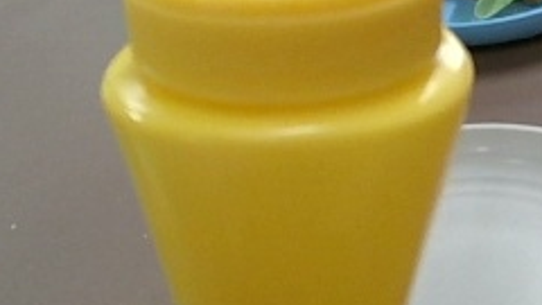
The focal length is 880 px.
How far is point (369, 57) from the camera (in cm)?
9.0
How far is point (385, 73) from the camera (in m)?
0.091
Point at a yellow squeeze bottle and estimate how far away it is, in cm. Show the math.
Location: (285, 96)
Opposite edges: (121, 139), (429, 213)
Size in the image = sqrt((429 - 121)**2 + (213 - 139)**2) = 317 px
True size ~ 3.5 cm
Distance from the camera = focal length * true size / size in the image = 880 * 3.5 / 317 = 9.7 cm
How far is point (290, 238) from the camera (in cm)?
9.2
